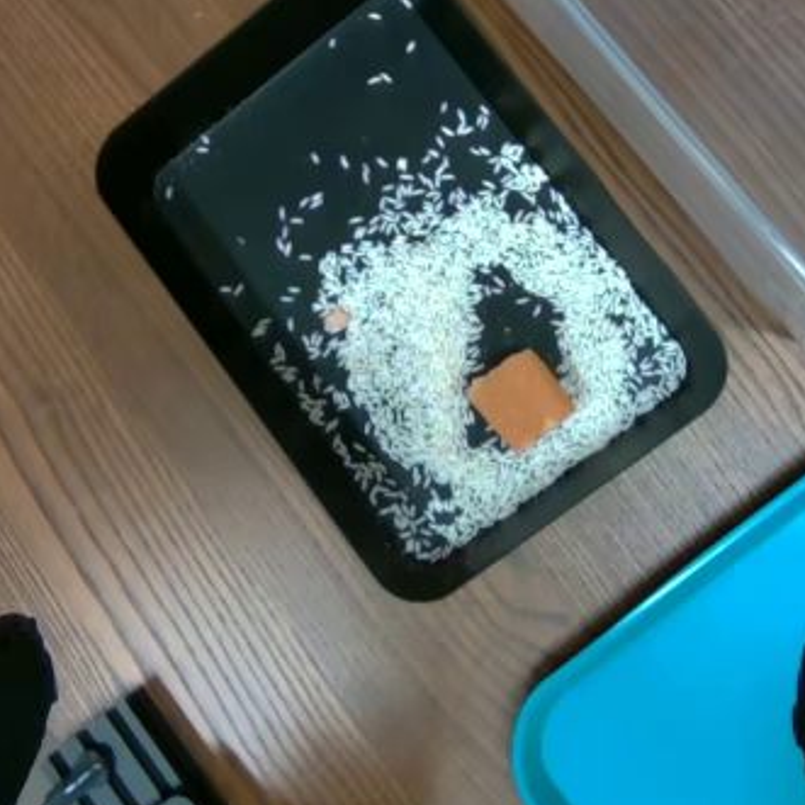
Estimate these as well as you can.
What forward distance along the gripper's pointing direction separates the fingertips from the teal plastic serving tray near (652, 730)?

19.7 cm.

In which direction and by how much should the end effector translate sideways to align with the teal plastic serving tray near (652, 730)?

Right by 11.0 cm.

